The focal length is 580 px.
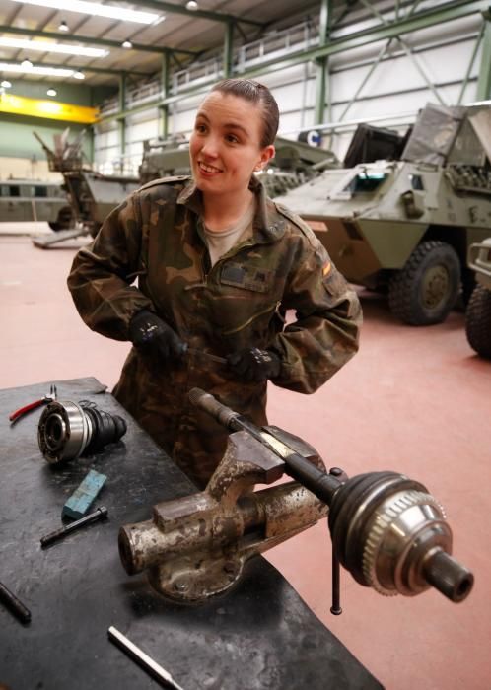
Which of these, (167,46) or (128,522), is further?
(167,46)

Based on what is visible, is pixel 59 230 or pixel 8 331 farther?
pixel 59 230

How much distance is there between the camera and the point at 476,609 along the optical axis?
2.01 meters

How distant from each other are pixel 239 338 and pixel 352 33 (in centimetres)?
1155

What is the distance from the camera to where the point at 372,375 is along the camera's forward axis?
173 inches

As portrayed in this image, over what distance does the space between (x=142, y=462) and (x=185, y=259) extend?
1.97 ft

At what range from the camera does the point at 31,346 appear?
471 cm

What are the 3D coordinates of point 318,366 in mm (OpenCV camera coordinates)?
(211, 61, 1672)

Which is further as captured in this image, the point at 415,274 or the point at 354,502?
the point at 415,274

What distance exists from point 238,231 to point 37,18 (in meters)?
17.2

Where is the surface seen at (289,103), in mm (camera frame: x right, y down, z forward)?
(1017, -5612, 13516)

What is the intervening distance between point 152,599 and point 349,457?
2.17 metres

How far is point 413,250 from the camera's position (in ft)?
19.7

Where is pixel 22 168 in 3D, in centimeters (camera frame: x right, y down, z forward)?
(-921, -730, 2405)

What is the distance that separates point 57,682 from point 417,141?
6.79 m

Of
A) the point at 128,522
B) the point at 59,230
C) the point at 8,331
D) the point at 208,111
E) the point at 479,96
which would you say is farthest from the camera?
the point at 59,230

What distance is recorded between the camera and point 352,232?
5.63 m

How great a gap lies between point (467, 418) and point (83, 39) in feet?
55.9

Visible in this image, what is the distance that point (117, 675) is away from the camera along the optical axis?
2.68 feet

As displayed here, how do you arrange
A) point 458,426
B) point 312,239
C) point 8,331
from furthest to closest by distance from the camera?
1. point 8,331
2. point 458,426
3. point 312,239

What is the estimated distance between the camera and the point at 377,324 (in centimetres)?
608

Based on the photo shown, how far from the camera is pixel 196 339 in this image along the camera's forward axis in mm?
1709

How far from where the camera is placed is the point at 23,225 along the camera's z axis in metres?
18.7
